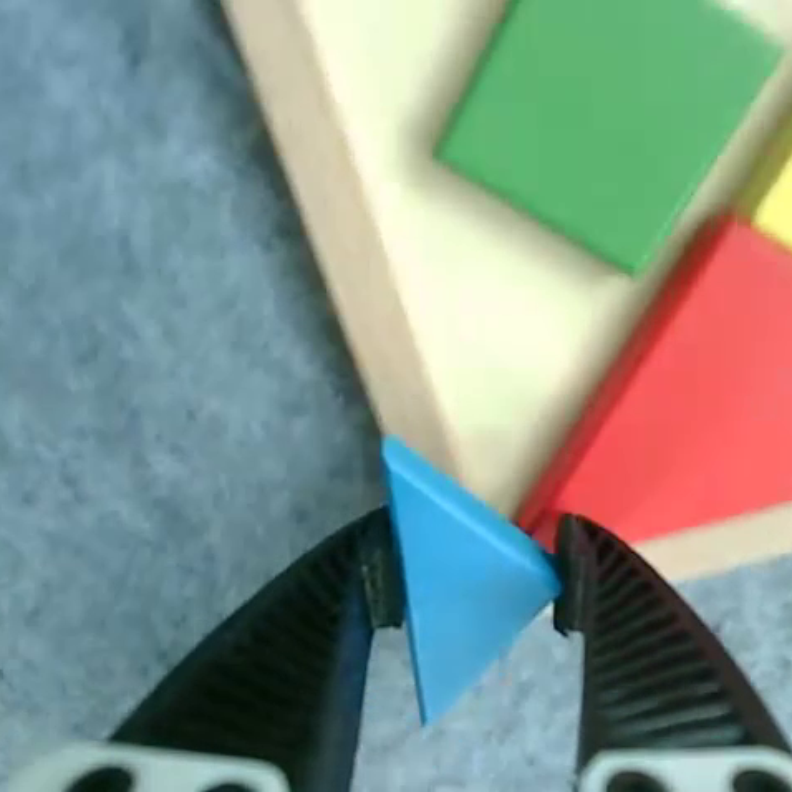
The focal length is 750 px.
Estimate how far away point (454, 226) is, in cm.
11.6
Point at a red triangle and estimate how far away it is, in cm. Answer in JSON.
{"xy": [766, 386], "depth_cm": 11.9}
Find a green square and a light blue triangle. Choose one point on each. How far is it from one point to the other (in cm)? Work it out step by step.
Green square: at (600, 108), depth: about 10.2 cm
Light blue triangle: at (479, 577), depth: about 11.2 cm
Difference across the image: about 6.8 cm
Depth difference = 11.2 - 10.2 = 1.0 cm
Total distance = sqrt(difference across the image^2 + depth difference^2) = sqrt(6.8^2 + 1.0^2) = 6.9 cm
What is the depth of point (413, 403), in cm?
12.0
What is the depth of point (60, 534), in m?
0.137
